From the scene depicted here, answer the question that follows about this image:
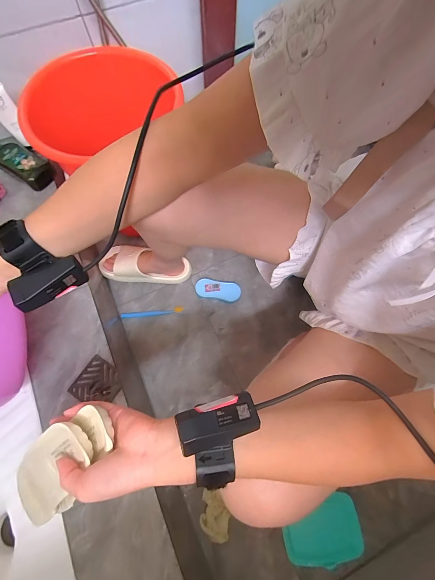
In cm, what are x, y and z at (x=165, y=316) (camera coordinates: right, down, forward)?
(-14.9, 7.5, 76.8)

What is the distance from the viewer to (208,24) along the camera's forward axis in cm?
60.8

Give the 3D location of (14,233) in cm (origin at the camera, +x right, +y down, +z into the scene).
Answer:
(-20.5, -5.7, 26.9)

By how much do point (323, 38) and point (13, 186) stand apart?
81.8cm

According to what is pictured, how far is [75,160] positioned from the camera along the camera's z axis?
522 mm

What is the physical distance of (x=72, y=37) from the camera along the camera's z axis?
636 mm

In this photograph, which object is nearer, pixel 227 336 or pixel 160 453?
pixel 160 453

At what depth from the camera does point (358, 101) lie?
0.195m

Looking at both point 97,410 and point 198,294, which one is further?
point 198,294

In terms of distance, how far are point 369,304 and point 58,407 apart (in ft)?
1.890

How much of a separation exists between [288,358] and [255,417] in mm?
196

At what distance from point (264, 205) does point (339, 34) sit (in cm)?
20.1

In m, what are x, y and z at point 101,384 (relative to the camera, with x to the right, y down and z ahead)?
(-0.231, 0.190, 0.534)

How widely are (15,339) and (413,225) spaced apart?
563 millimetres

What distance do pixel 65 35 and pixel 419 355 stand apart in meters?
0.967

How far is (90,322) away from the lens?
0.578m

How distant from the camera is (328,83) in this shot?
0.607ft

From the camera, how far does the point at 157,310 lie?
77.4 centimetres

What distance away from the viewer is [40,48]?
0.631m

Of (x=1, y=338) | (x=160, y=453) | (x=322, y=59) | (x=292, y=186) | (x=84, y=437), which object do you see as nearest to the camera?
(x=322, y=59)

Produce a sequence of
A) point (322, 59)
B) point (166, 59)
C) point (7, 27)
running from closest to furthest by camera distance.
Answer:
1. point (322, 59)
2. point (7, 27)
3. point (166, 59)

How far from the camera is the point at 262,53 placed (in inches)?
7.75
